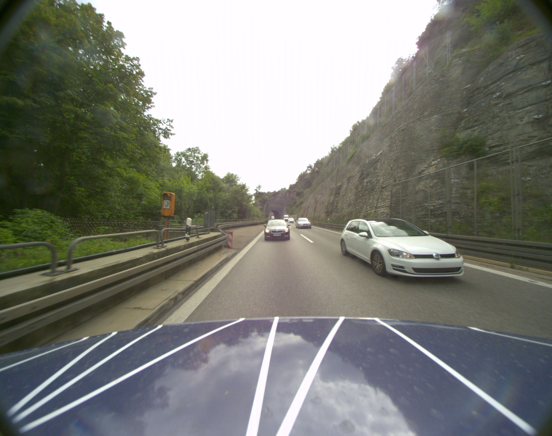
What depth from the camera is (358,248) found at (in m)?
6.11

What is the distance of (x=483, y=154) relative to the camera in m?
10.8

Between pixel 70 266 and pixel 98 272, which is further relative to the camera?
pixel 70 266

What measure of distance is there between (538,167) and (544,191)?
1501 millimetres

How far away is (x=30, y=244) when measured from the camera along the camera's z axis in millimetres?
4496

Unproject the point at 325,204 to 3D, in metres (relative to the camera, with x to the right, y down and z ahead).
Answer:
(8.43, -2.72, 33.64)

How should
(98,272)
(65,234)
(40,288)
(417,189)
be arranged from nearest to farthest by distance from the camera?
(40,288), (98,272), (65,234), (417,189)

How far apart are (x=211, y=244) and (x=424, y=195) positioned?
12791 mm

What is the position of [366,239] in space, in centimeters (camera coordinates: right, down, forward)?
(301, 66, 650)

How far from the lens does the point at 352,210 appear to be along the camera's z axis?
2126cm

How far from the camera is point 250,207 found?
151ft

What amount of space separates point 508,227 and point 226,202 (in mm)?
32155

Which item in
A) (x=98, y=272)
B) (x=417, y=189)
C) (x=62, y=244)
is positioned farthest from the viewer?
(x=417, y=189)

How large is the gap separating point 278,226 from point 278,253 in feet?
22.1

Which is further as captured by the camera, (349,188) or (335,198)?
(335,198)

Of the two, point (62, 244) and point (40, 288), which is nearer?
point (40, 288)

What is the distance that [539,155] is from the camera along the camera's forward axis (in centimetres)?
959

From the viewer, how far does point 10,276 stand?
3444mm

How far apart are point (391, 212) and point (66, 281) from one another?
48.1ft

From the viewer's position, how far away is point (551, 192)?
8.54m

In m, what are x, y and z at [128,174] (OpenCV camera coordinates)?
(-11.23, -3.40, 14.62)

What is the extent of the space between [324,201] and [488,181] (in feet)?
82.8

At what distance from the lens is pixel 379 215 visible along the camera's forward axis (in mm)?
15208
